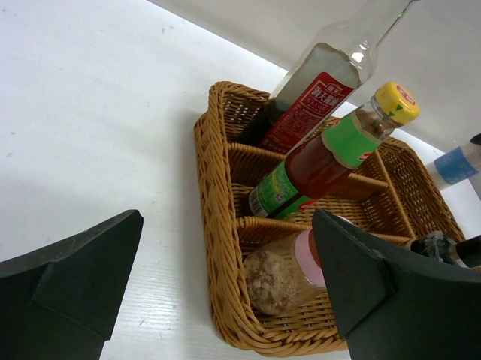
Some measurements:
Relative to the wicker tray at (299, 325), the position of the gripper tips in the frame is higher.
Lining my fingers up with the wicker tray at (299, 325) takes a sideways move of 7 centimeters right.
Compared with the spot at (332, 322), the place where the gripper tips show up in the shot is higher.
